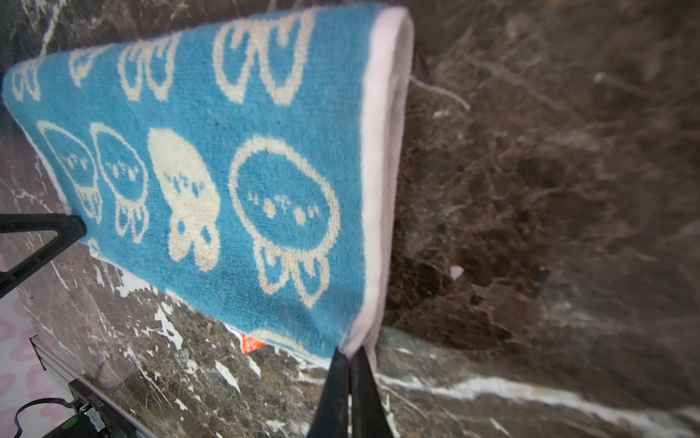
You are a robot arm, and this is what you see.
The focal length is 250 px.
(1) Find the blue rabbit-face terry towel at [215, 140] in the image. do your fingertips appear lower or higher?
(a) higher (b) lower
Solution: (b)
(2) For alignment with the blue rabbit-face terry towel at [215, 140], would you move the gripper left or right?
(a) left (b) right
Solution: (a)
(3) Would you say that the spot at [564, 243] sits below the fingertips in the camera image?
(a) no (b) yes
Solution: (a)
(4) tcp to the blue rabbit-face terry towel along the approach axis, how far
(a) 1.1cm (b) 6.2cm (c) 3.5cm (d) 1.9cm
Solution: (c)
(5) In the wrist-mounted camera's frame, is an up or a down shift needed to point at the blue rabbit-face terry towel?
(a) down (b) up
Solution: (b)
